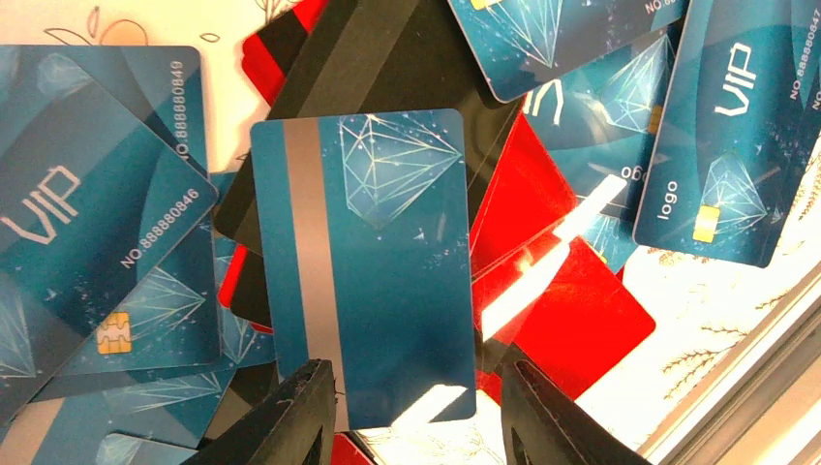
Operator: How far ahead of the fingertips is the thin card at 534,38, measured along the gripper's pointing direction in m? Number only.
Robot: 0.045
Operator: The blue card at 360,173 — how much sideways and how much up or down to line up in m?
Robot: left: 0.015; up: 0.039
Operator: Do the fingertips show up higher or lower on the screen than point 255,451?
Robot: higher
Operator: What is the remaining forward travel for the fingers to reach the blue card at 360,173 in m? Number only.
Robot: 0.031
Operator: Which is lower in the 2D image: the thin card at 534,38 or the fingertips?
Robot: the fingertips
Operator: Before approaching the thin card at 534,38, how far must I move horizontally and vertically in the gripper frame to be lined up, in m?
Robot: right: 0.029; up: 0.071
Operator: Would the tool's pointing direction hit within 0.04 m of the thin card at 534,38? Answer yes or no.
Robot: no
